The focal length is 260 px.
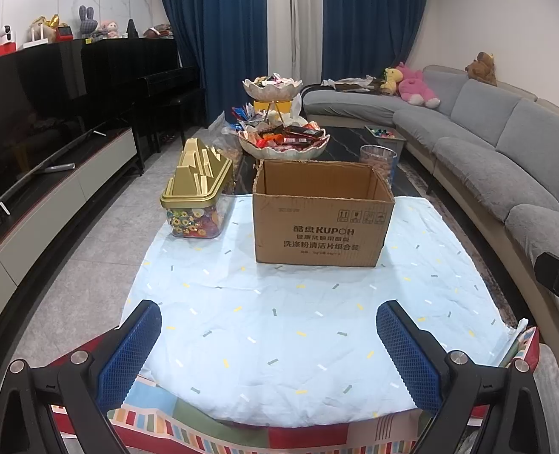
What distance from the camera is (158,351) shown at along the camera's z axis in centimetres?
34.0

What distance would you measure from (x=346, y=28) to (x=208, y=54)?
1.50m

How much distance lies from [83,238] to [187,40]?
2361 mm

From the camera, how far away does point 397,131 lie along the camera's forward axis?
6.180ft

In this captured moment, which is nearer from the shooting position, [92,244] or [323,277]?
[323,277]

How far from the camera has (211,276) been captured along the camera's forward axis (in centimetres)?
47.0

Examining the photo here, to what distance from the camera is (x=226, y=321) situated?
393 mm

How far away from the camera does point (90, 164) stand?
1.16 m

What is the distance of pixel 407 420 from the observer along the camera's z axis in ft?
1.08

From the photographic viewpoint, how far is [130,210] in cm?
141.0

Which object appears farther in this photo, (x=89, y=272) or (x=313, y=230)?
(x=89, y=272)

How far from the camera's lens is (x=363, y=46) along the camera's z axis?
7.384ft

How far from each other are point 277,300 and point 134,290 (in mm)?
271

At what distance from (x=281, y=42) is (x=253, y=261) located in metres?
2.59

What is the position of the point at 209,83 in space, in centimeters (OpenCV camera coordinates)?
(-73.7, -155.8, 245.3)

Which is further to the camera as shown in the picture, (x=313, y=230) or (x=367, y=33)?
(x=367, y=33)

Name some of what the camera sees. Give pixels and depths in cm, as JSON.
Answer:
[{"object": "open cardboard box", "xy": [321, 215], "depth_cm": 41.7}, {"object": "striped mat", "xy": [255, 449], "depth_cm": 27.9}, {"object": "gold lid", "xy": [198, 194], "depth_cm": 50.1}, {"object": "light blue cloth", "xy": [306, 322], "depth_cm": 39.4}]

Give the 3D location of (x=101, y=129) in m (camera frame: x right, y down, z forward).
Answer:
(-1.301, -0.720, 1.502)
